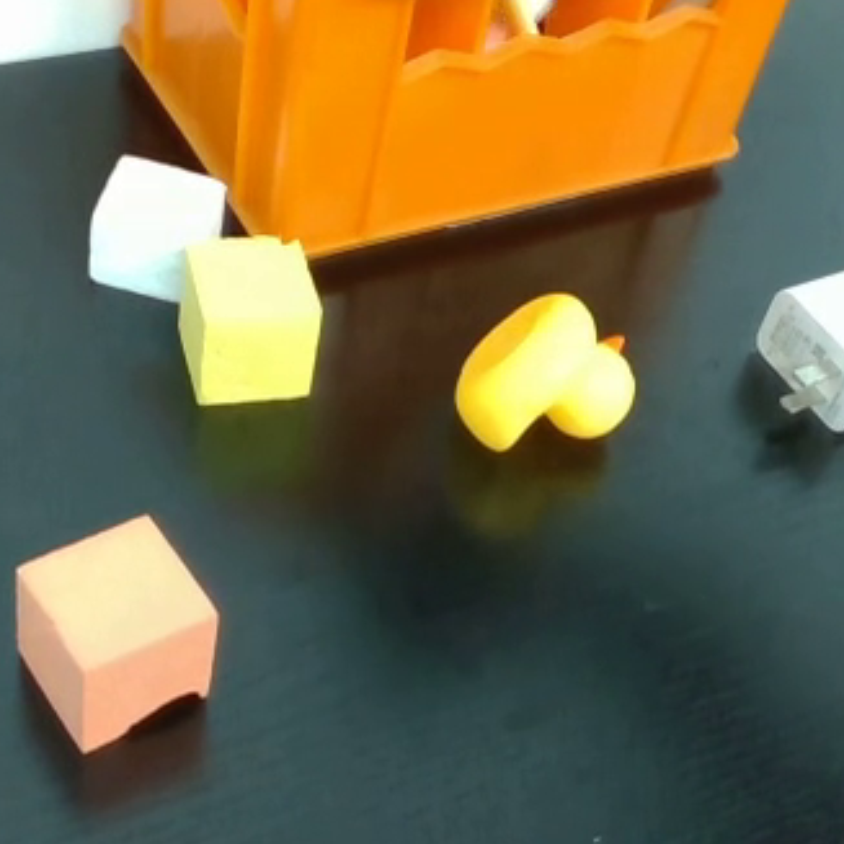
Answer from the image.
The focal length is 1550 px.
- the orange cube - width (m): 0.050
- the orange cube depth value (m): 0.374
